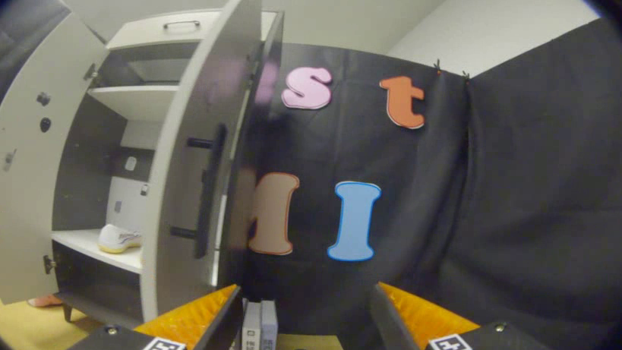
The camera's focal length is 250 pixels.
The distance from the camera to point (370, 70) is 96 cm.
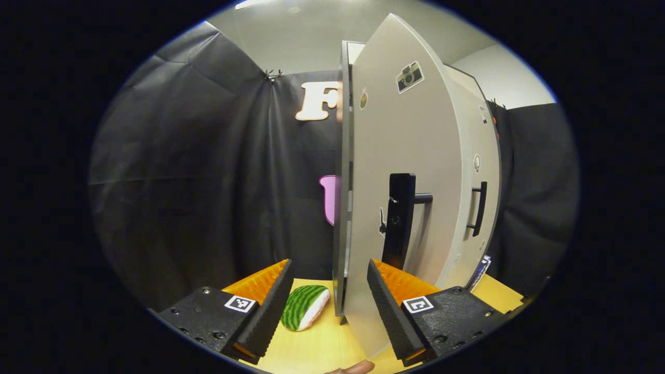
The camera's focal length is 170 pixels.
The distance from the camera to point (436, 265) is 11 cm.
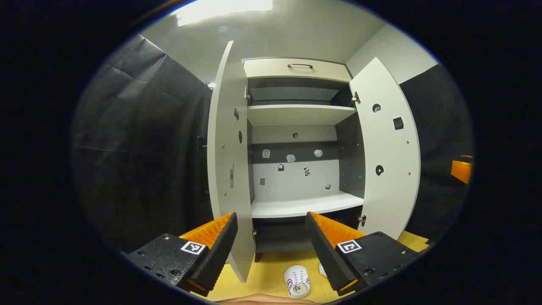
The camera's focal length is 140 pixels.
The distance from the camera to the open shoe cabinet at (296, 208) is 49 cm.
